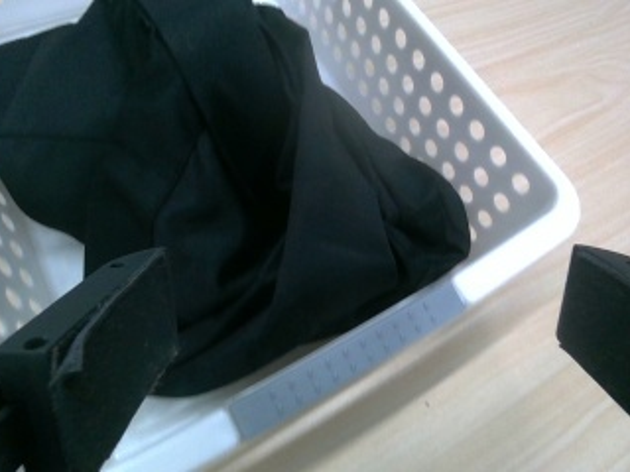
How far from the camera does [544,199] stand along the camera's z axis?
0.17 metres

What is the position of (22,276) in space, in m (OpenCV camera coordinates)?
(-0.125, 0.017, 0.184)

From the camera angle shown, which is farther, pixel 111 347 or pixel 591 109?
pixel 591 109

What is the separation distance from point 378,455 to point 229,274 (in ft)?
0.36

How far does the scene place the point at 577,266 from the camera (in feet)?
0.28

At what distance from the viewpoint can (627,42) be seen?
32.4 centimetres

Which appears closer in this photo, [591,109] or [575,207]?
[575,207]

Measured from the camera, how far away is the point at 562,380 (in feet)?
0.70

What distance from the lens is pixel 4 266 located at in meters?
0.17

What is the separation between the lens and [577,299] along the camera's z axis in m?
0.09

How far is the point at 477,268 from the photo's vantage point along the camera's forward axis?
141 mm

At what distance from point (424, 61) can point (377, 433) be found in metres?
0.17

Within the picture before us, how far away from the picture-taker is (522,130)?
6.72 inches

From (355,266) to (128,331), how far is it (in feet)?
0.31

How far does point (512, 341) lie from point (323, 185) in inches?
5.45

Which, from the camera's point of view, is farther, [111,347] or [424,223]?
[424,223]

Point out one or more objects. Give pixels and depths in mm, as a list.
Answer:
- cloth (233, 177): 156 mm
- holed wall (457, 118): 192 mm

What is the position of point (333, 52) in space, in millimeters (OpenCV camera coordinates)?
(11, -111, 258)
